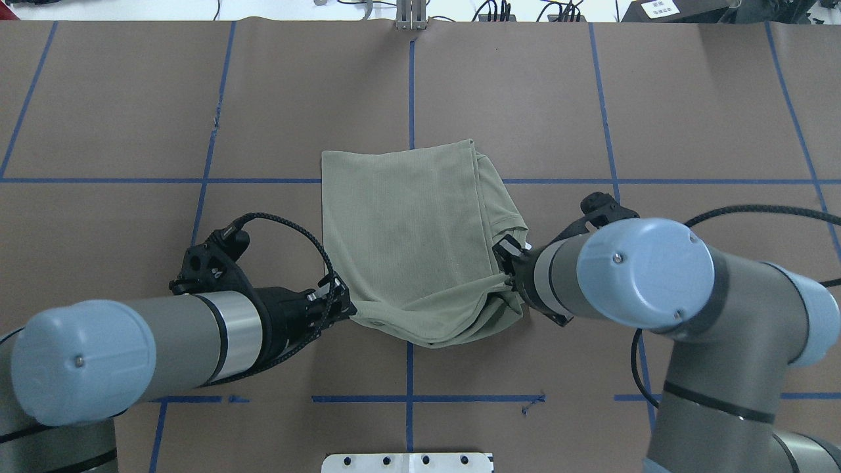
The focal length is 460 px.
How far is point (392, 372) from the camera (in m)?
0.769
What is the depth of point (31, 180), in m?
0.891
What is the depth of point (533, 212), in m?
0.880
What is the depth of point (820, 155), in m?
0.930
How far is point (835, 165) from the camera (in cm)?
92.5
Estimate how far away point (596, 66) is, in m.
1.000
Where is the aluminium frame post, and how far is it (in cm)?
(410, 14), 99.2 cm
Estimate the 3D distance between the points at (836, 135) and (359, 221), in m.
0.984
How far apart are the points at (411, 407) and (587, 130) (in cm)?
64.0
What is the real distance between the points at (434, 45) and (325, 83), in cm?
25.7
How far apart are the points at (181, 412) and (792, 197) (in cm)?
117.7
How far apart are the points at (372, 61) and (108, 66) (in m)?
0.563
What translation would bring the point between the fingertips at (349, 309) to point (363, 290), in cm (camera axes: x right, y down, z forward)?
-1.2, 0.1, 21.9
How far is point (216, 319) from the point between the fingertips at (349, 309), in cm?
23.7
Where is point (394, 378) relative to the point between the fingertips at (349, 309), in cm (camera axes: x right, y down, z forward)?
4.6, 14.4, 18.3
